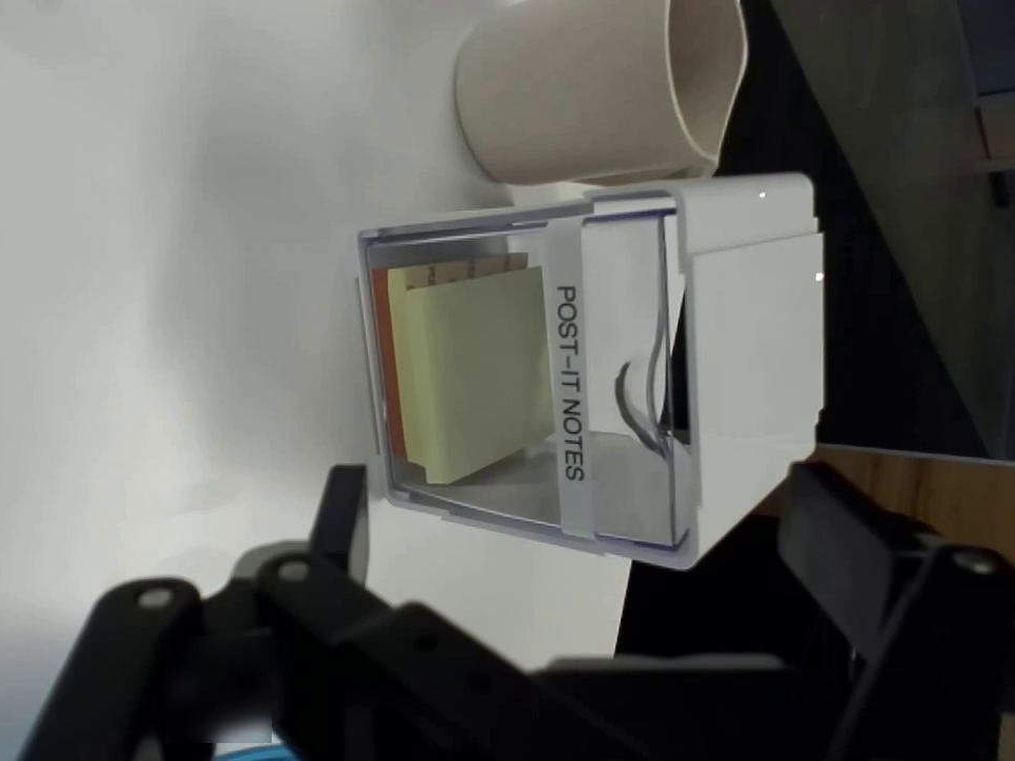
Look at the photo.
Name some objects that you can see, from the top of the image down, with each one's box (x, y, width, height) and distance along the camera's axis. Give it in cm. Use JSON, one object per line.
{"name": "beige cup", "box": [456, 0, 292, 185], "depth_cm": 29.5}
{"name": "clear plastic box", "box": [357, 175, 466, 393], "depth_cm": 23.5}
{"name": "yellow sticky note pad", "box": [388, 267, 165, 217], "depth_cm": 30.9}

